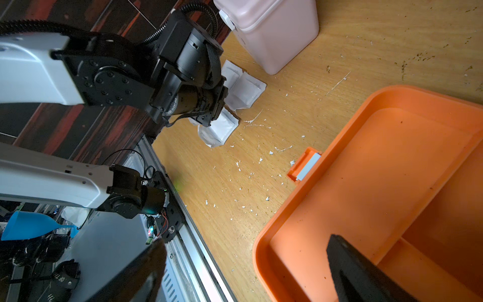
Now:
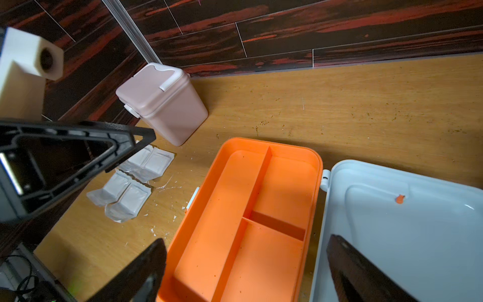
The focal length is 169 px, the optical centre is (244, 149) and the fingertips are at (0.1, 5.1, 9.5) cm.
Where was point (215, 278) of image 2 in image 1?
[326, 282]
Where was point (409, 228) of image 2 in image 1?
out of view
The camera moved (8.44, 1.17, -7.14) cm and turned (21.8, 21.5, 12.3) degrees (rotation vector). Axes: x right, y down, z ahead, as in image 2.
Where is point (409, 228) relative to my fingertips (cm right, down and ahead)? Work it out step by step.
Same point in image 1: out of view, so can't triangulate
Estimated depth ≈ 18.5 cm
Right of the camera ≈ 18.1 cm
Down from the camera ≈ 8.0 cm
From the fingertips = (right, down, depth) - fingertips = (18.1, 8.0, 18.5) - (0.1, 5.1, 9.5) = (18.0, 2.9, 9.0) cm
Between the fingers? no
